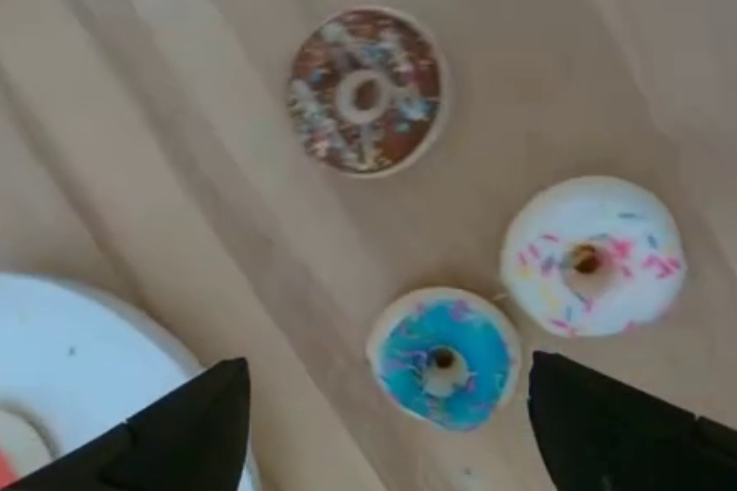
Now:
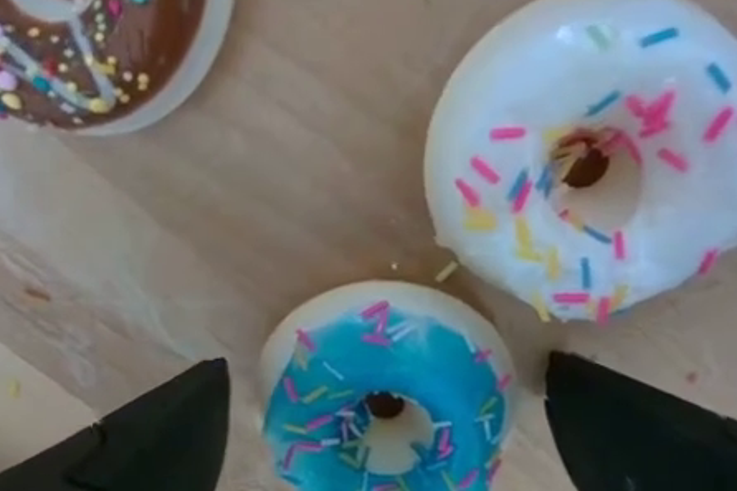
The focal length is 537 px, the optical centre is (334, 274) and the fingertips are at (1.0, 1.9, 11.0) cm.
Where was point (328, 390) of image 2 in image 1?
[422, 336]
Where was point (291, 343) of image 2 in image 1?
[412, 306]
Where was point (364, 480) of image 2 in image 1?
[421, 393]
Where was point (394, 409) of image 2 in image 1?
[448, 362]
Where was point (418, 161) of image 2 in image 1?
[502, 235]
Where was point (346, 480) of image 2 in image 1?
[412, 390]
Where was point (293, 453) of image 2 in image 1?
[391, 366]
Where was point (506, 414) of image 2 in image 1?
[509, 378]
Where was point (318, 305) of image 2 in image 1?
[427, 292]
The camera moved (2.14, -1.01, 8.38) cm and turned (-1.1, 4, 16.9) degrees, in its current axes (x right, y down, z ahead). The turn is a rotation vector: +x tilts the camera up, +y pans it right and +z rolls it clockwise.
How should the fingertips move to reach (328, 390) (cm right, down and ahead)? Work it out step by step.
Same point in image 1: (422, 336)
Lens distortion: small
Corrected for the turn = (422, 336) rotated by (1.1, -4, -16.9) degrees = (397, 303)
Parallax in y = 303 - 390 = -87 px
Pixels from centre = 303 - 274 = 29 px
Depth = (focal length × move down - pixels from centre × move ahead) / parallax = (537 × (-1.01) - 29 × 8.38) / (-87) = (-542.37 - 243.02) / (-87) = -785.39 / (-87) = 9.0 cm
Right of the camera = (x - centre x) × depth / focal length = (328 - 334) × 9.0 / 537 = -0.1 cm
Down from the camera = (y - centre y) × depth / focal length = (390 - 274) × 9.0 / 537 = 1.9 cm
From the fingertips = (right, down, depth) - fingertips = (-0.1, 1.9, 9.0) - (1.0, 1.9, 11.0) = (-1.1, 0.0, -2.0) cm
Is that point where the fingertips would close? yes
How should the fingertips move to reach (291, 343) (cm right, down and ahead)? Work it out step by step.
Same point in image 1: (412, 306)
Lens distortion: small
Corrected for the turn = (412, 306) rotated by (1.1, -4, -16.9) degrees = (379, 277)
Parallax in x = 379 - 291 = 88 px
Pixels from centre = 379 - 334 = 45 px
Depth = (focal length × move right - pixels from centre × move ahead) / parallax = (537 × 2.14 - 45 × 8.38) / 88 = (1149.18 - 377.1) / 88 = 772.08 / 88 = 8.8 cm
Right of the camera = (x - centre x) × depth / focal length = (291 - 334) × 8.8 / 537 = -0.7 cm
Down from the camera = (y - centre y) × depth / focal length = (343 - 274) × 8.8 / 537 = 1.1 cm
From the fingertips = (right, down, depth) - fingertips = (-0.7, 1.1, 8.8) - (1.0, 1.9, 11.0) = (-1.7, -0.8, -2.2) cm
Is that point where the fingertips would close? maybe
